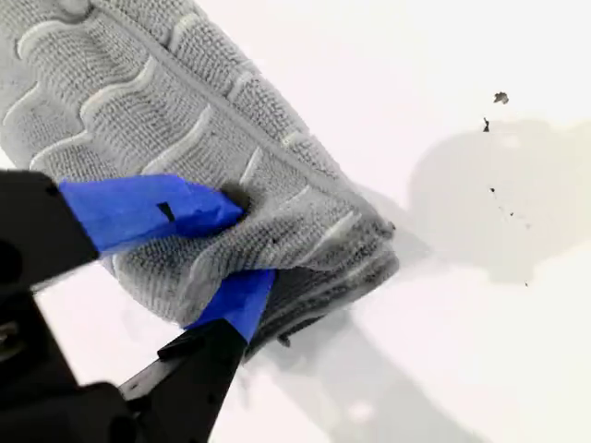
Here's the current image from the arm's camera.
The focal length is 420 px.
> Looking at this photo, is pixel 381,311 or pixel 293,82 farther from where the picture was taken?
Pixel 381,311.
> How far would I have to move to get from pixel 381,311 to pixel 293,82 in a straight line? Roughly is fine.
About 96 mm.
> Does pixel 373,170 sit beyond the 100 mm mark from the camera?
Yes.
> How far is pixel 366,131 from me, looking through this camera? Roughly is fine.
About 145 mm.
> What is the distance between pixel 373,170 and pixel 451,237, measured point to point? Roughly is fine.
About 38 mm.
> What's the distance to pixel 338,125 from the camera position? Roughly is fine.
About 147 mm.
